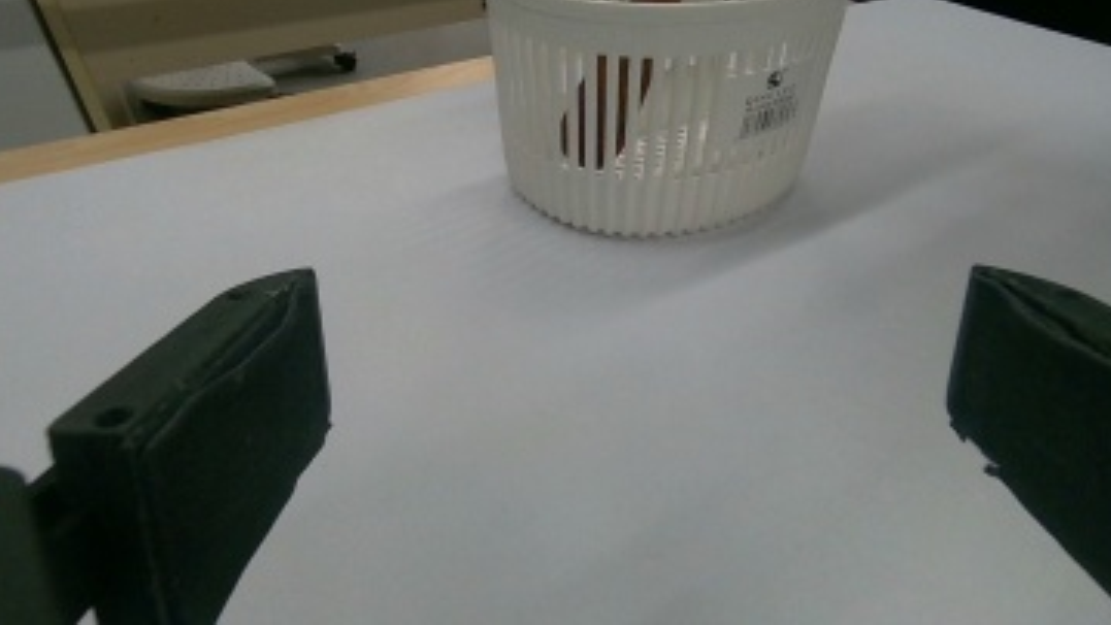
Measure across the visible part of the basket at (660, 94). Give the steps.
True size ≈ 13.6 cm
Edge pixels: (493, 42), (815, 107)
Size in pixels = √((815 − 493)² + (107 − 42)²) = 328 px
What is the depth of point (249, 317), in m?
0.074
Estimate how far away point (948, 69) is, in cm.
45.5
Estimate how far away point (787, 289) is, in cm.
26.3
